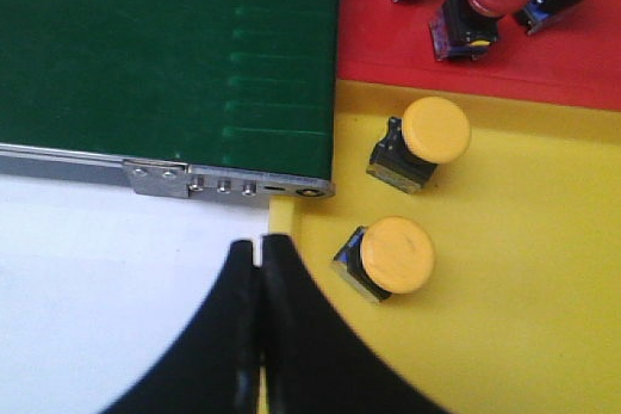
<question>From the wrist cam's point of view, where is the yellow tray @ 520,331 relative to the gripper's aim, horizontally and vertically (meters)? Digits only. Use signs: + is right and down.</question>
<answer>+0.156, +0.173</answer>
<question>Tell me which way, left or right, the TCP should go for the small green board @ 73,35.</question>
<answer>left</answer>
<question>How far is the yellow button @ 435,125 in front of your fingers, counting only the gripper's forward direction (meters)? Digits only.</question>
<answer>0.201</answer>
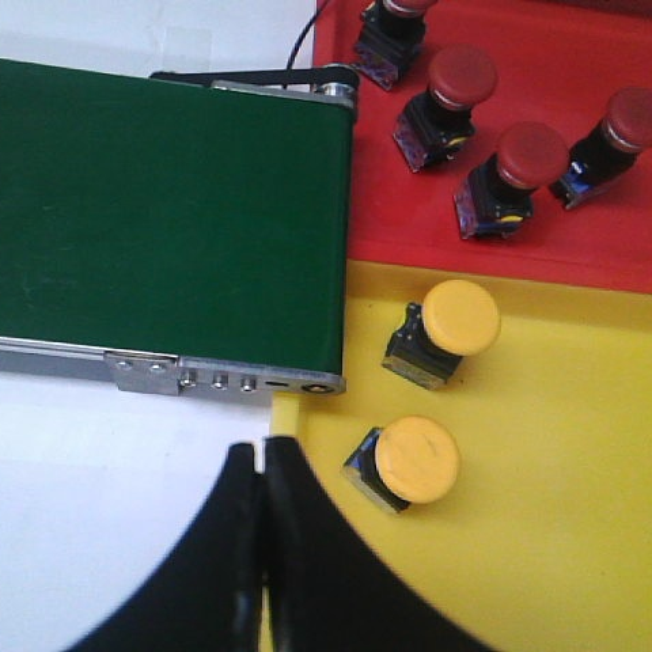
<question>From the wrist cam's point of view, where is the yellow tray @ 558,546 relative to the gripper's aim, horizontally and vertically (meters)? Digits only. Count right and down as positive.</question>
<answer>+0.156, +0.173</answer>
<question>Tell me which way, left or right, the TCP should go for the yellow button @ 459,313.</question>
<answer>right</answer>
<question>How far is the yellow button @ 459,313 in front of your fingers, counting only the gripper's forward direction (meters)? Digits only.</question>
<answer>0.201</answer>
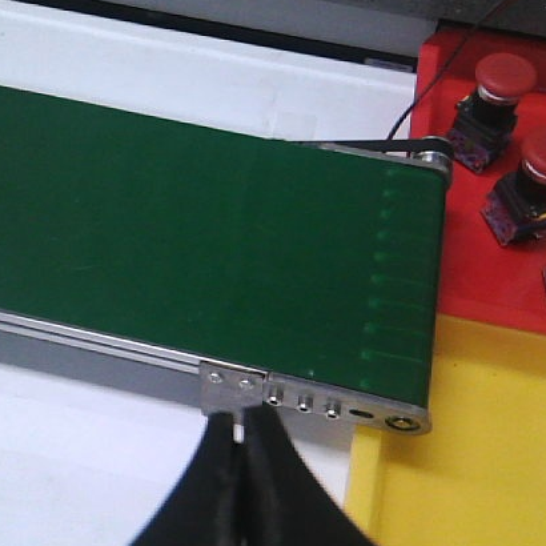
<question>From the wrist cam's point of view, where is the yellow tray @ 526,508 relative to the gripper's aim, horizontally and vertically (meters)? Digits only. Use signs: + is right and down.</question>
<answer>+0.148, +0.163</answer>
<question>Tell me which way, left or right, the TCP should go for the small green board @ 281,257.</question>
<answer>right</answer>
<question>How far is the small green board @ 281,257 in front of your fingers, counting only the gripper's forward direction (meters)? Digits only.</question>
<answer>0.235</answer>
